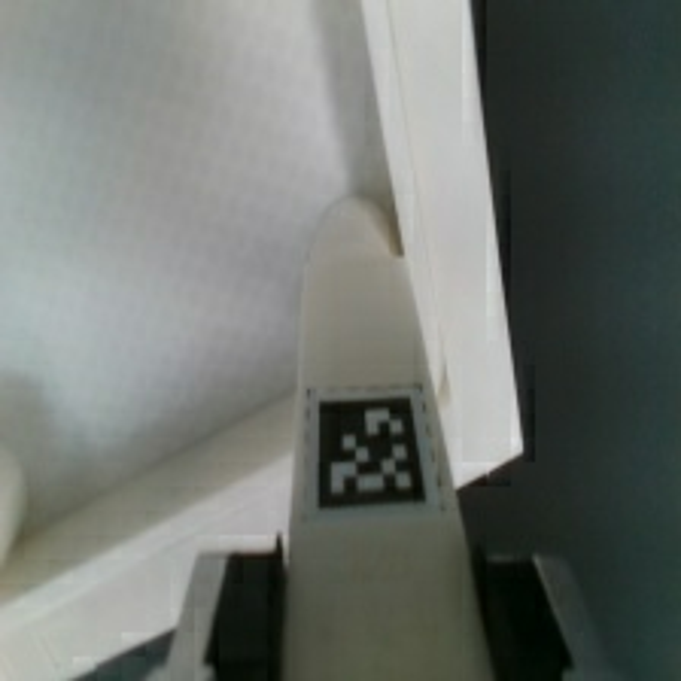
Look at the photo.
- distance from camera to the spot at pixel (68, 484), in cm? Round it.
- 20 centimeters
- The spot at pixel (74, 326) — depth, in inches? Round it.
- 7 inches
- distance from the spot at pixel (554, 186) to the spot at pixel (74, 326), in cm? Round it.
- 18 centimeters
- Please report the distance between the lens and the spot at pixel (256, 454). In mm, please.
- 177 millimeters
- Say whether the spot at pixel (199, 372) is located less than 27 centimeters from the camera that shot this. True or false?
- true
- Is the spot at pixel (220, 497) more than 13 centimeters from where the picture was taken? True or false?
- true
